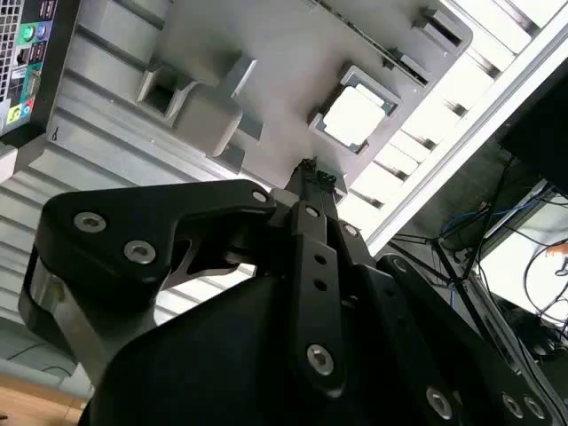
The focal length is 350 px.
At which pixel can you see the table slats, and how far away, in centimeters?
(476, 74), 30.5 centimeters

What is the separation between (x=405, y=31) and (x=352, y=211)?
17.9 centimetres

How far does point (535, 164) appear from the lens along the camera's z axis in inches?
41.01

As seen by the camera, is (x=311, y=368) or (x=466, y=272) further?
(x=466, y=272)

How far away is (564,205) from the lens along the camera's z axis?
1.171 metres

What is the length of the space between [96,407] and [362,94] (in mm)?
292

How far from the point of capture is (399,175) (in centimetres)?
36.2

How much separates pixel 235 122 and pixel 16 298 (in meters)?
0.458

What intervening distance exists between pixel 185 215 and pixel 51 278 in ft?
0.105

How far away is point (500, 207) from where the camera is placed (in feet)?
3.949

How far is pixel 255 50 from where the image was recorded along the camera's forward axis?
0.958ft

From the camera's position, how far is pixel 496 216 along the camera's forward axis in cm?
115.6

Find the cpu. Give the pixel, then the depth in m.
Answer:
(352, 118), 0.305 m

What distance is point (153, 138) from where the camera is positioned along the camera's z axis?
13.51 inches

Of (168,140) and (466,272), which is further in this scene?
(466,272)

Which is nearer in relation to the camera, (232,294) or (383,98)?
(232,294)

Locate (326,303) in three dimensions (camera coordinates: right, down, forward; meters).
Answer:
(0.010, 0.021, 0.079)

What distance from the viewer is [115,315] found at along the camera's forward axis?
0.070 metres

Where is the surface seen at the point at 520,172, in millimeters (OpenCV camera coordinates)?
(860, -140, 1259)
